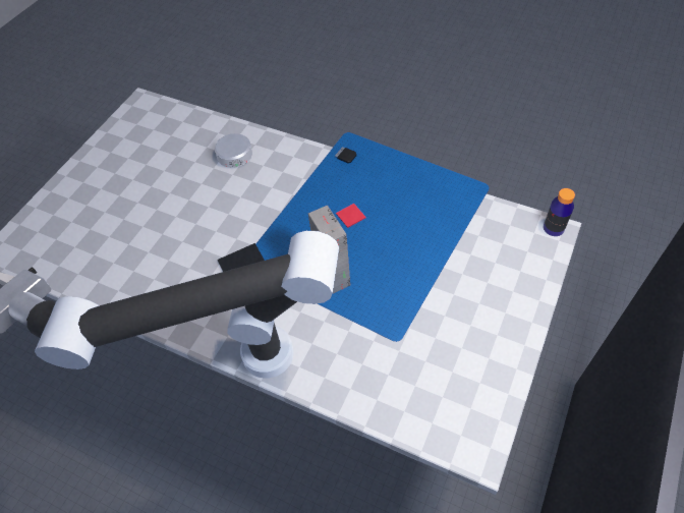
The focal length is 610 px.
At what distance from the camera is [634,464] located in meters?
0.932

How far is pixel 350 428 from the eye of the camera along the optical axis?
107.1 centimetres

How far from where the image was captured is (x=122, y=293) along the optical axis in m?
1.248

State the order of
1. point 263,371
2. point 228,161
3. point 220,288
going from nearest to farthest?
point 220,288, point 263,371, point 228,161

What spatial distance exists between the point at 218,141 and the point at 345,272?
19.48 inches

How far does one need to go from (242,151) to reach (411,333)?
59.2 cm

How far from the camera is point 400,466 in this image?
173.7cm

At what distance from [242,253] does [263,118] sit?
4.732 ft

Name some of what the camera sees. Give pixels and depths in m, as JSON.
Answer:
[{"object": "can", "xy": [233, 150], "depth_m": 1.416}, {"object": "tile", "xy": [350, 215], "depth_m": 1.326}, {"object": "bottle", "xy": [559, 213], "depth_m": 1.210}]

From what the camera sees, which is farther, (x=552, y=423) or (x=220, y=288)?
(x=552, y=423)

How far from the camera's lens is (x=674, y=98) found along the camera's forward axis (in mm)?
2532

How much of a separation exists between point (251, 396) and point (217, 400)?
10.7 centimetres

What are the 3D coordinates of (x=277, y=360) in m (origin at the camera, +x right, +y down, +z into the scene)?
(-0.118, 0.190, 1.105)

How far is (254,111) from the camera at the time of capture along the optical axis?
262.1 cm

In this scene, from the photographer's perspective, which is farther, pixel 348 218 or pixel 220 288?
pixel 348 218

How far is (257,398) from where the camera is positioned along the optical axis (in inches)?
73.94

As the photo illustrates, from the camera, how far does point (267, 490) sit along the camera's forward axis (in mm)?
1721

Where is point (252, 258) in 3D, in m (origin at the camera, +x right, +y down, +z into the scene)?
(-0.187, 0.003, 1.273)
